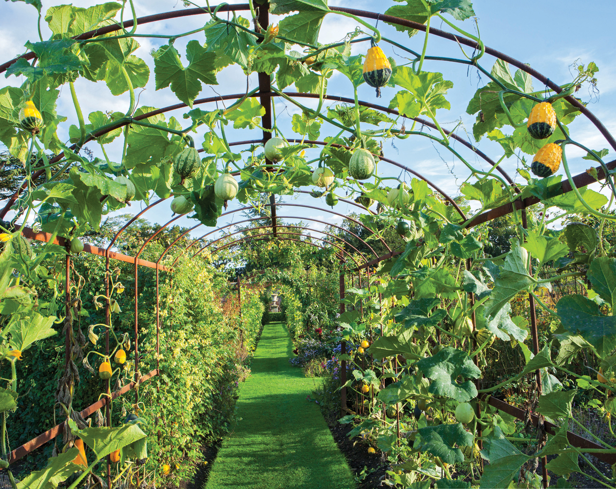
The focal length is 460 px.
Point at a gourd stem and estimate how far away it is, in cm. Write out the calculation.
Position in the image: (78, 114)
Endpoints: (71, 81), (83, 142)
Span in the image = sqrt((83 - 71)**2 + (142 - 81)**2) = 62 px
True span ~ 20.0 cm
Depth = focal length * true span / span in the image = 460 * 20.0 / 62 = 148.4 cm
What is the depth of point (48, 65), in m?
1.222
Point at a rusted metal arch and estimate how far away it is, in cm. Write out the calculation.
Position in the image: (397, 114)
Endpoints: (271, 92), (517, 190)
Span in the image = sqrt((517 - 271)**2 + (190 - 92)**2) = 265 px
True span ~ 121.2 cm
Depth = focal length * true span / span in the image = 460 * 121.2 / 265 = 210.4 cm
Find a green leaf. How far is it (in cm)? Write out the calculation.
Position in the image: (509, 280)
Endpoints: (488, 320), (524, 249)
Span in the image = sqrt((524 - 488)**2 + (320 - 249)**2) = 80 px
True span ~ 20.3 cm
Depth = focal length * true span / span in the image = 460 * 20.3 / 80 = 116.7 cm
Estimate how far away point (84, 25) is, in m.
1.416
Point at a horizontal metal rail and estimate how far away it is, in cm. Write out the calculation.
Position in the image: (60, 427)
Endpoints: (8, 458), (156, 370)
Span in the image = sqrt((156 - 8)**2 + (458 - 370)**2) = 172 px
True span ~ 64.8 cm
Depth = focal length * true span / span in the image = 460 * 64.8 / 172 = 173.3 cm
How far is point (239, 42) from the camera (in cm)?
133.4
